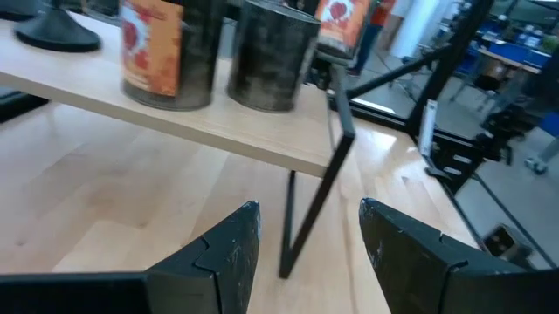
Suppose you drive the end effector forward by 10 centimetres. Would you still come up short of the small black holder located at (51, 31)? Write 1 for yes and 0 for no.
1
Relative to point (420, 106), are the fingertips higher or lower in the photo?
lower
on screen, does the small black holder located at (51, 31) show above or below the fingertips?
above
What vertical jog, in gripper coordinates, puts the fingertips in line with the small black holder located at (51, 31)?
up by 7.8 centimetres
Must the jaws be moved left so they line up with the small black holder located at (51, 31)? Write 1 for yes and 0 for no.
1
